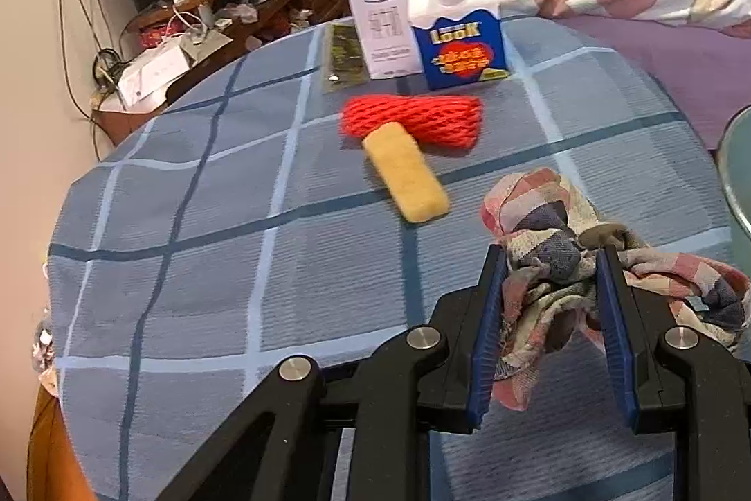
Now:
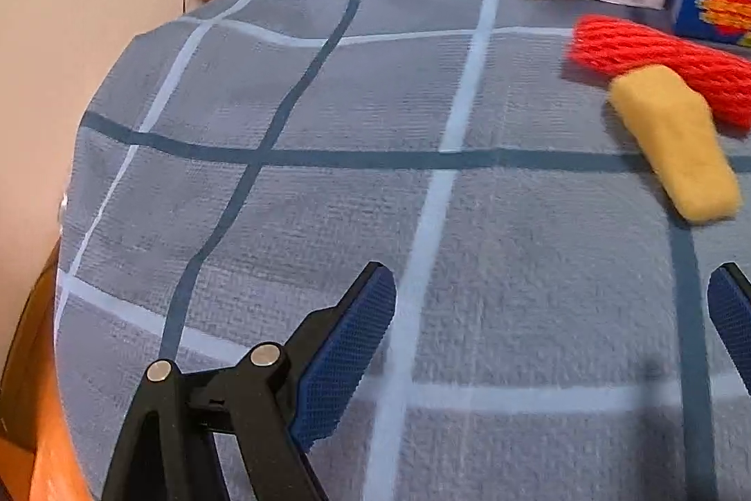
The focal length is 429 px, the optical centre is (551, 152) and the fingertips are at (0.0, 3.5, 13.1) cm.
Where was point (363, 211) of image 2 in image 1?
[228, 264]
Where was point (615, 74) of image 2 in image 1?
[364, 137]
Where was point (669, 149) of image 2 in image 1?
[390, 179]
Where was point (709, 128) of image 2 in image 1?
[417, 157]
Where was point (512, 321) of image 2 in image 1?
[309, 306]
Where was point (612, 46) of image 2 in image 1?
[364, 117]
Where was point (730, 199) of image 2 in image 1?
[436, 201]
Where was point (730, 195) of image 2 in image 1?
[435, 198]
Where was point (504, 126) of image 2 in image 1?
[306, 191]
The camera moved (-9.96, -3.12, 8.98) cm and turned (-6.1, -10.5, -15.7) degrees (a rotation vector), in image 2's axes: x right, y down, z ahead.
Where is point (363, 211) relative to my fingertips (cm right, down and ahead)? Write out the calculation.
Same point in image 1: (228, 264)
Lens distortion: large, but it has little effect on this depth
Corrected for the turn = (228, 264) rotated by (6.1, 10.5, 15.7) degrees = (330, 137)
Parallax in y = 137 - 211 = -74 px
Pixels from centre = 137 - 152 = -15 px
Depth = (focal length * move down - pixels from centre * move ahead) / parallax = (429 * (-3.12) - (-15) * 8.98) / (-74) = (-1338.48 - (-134.7)) / (-74) = -1203.78 / (-74) = 16.3 cm
Right of the camera: about -7.7 cm
Down from the camera: about 2.4 cm
From the fingertips = (right, down, depth) - fingertips = (-7.7, 2.4, 16.3) - (0.0, 3.5, 13.1) = (-7.7, -1.1, 3.2) cm
Would the fingertips close on that exact spot? no
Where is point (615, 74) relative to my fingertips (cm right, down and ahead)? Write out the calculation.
Same point in image 1: (364, 137)
Lens distortion: too large to triangulate
Estimated depth: about 22.6 cm
Right of the camera: about 3.5 cm
Down from the camera: about -4.2 cm
From the fingertips = (right, down, depth) - fingertips = (3.5, -4.2, 22.6) - (0.0, 3.5, 13.1) = (3.5, -7.7, 9.5) cm
Would the fingertips close on that exact spot? no
